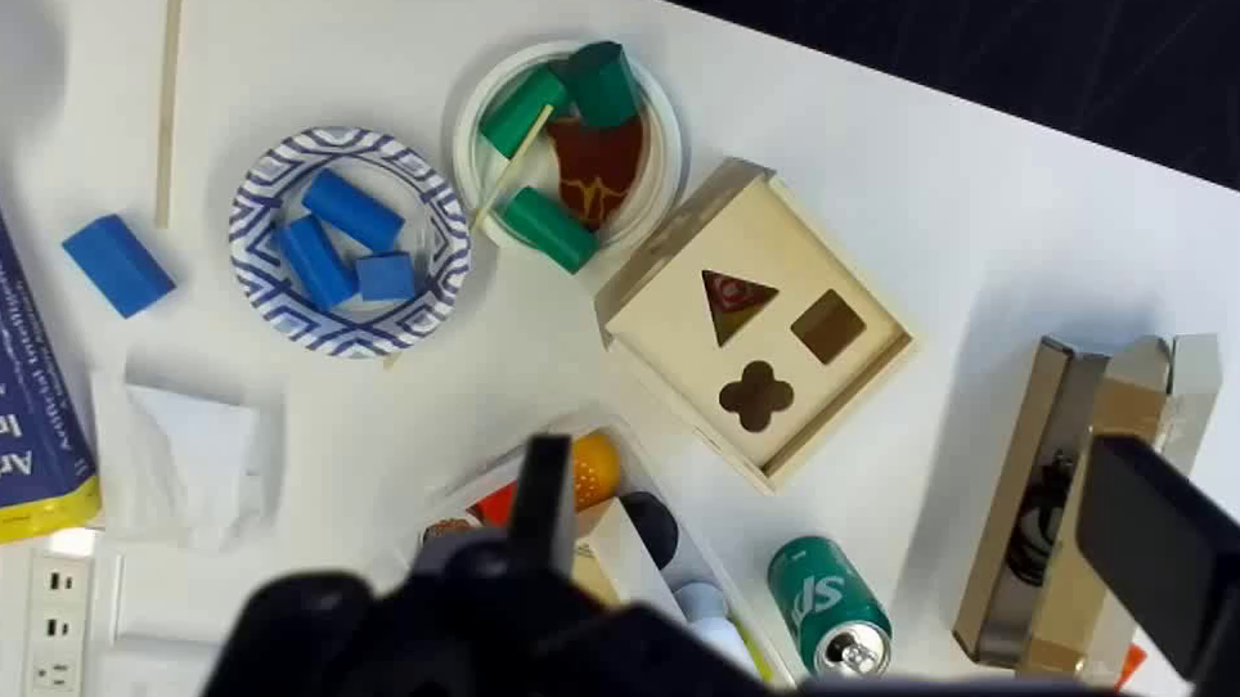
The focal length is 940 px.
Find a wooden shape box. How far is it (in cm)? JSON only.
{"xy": [763, 332], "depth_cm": 64.2}
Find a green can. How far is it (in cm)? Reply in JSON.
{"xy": [827, 601], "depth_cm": 68.7}
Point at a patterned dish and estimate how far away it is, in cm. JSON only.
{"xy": [254, 248], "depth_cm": 62.0}
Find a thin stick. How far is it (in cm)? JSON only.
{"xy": [170, 67], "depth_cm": 60.7}
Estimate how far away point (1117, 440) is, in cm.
15.0
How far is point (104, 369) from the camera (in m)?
0.656
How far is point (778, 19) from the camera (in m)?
1.353
